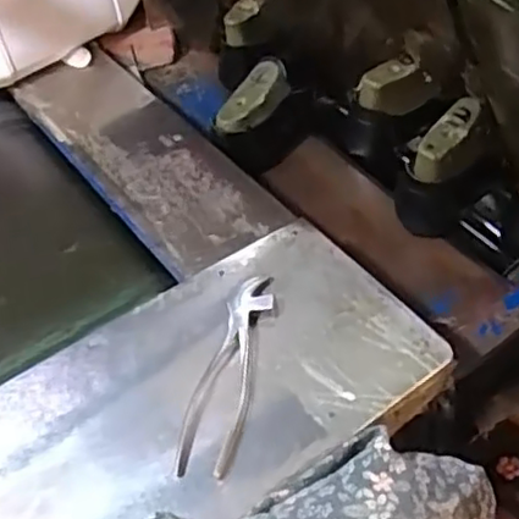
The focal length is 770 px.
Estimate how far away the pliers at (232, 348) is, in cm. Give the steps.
Opposite edges: (270, 278), (214, 477)
Actual span across the line of sight ≈ 17.5 cm
Span in pixels = √((270 - 214)² + (477 - 278)²) = 207 px
Distance = focal length × actual span / span in pixels = 770 × 17.5 / 207 = 65.1 cm
